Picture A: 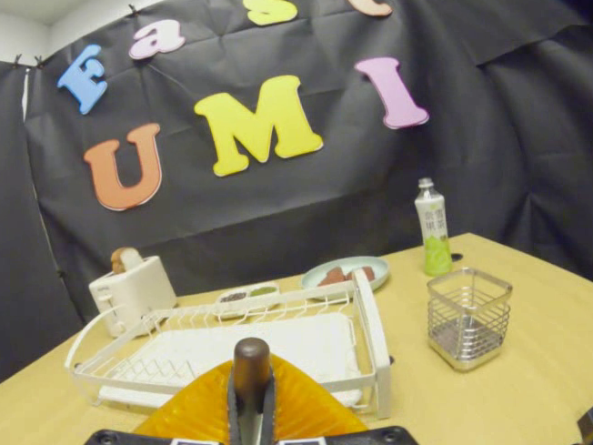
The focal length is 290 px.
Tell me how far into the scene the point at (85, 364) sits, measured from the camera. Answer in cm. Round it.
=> 29 centimetres
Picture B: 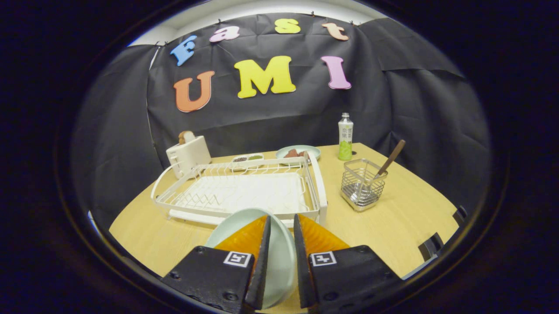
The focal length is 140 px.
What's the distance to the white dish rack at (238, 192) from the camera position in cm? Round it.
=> 39 centimetres
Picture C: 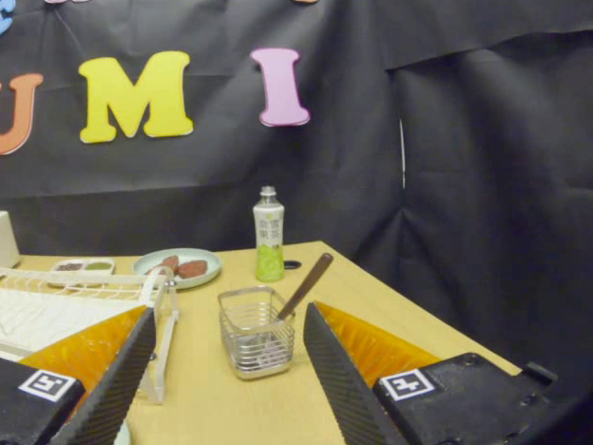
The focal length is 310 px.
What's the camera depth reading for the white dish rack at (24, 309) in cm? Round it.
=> 35 centimetres
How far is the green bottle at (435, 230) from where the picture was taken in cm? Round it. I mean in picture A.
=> 54 centimetres
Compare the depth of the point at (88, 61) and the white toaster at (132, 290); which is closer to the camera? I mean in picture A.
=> The white toaster at (132, 290)
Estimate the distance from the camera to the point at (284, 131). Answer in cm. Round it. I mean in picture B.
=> 81 centimetres
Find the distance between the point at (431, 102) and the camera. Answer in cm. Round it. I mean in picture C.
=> 85 centimetres
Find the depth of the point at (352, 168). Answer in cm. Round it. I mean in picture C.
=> 101 centimetres
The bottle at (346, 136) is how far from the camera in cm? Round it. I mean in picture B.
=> 51 centimetres
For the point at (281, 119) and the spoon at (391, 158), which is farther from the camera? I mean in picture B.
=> The point at (281, 119)
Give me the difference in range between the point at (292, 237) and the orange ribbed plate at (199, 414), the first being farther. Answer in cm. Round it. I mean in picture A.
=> 79 centimetres
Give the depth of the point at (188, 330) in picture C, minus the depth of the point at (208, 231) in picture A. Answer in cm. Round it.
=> -44 centimetres
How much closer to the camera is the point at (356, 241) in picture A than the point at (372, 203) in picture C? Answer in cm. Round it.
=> 19 centimetres
